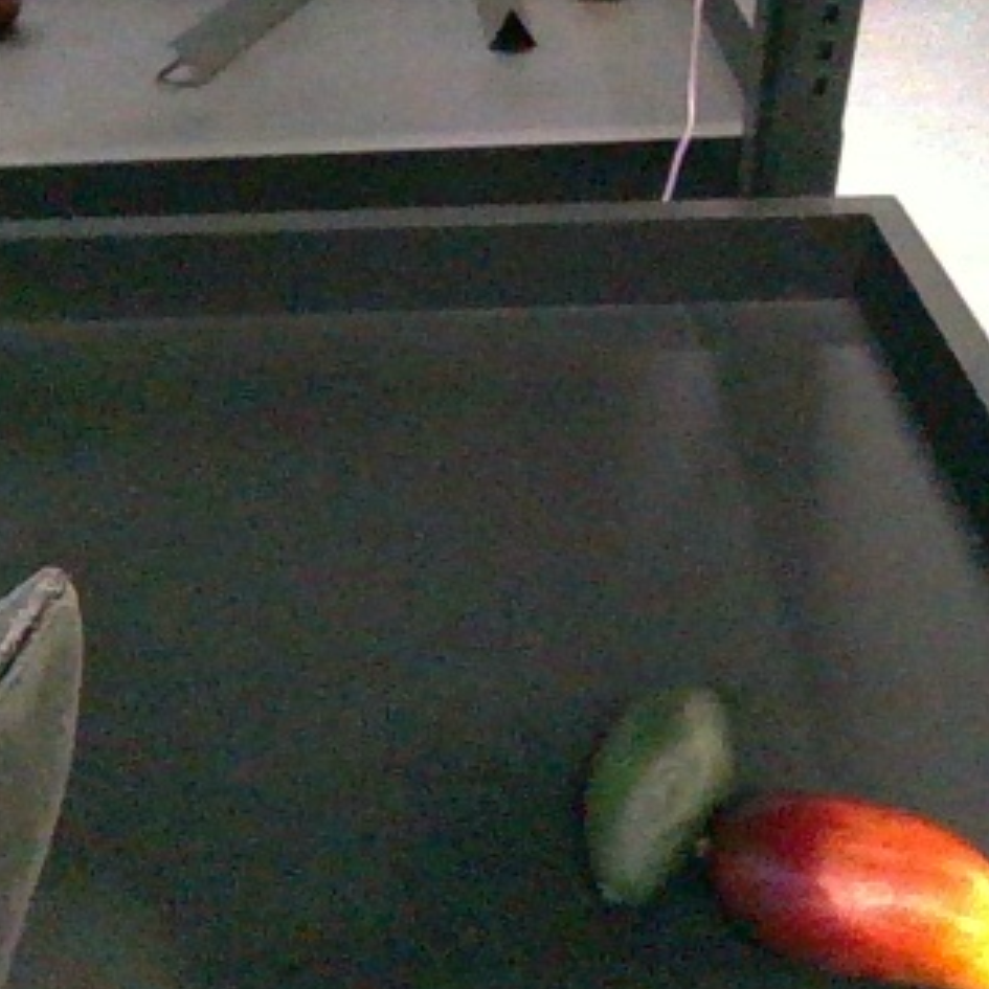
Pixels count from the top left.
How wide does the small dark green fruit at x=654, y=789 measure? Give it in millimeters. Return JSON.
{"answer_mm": 58}
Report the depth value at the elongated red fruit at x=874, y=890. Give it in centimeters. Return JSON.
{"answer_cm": 46.0}
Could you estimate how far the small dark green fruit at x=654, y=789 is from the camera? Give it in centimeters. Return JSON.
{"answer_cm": 50.5}
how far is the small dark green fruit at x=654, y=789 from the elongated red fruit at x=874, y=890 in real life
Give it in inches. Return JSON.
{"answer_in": 3.6}
